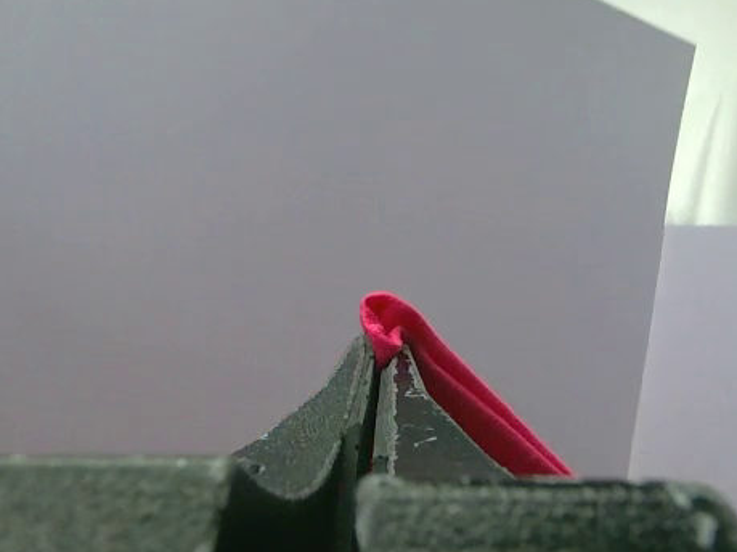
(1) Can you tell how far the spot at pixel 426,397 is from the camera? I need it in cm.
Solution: 10.6 cm
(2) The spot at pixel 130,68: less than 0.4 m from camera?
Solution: no
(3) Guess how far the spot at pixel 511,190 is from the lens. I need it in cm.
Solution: 96.4 cm
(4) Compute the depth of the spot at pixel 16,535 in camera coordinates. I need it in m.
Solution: 0.033 m
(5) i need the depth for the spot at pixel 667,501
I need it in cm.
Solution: 3.2 cm
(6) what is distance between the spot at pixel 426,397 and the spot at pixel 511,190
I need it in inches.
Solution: 35.3 in
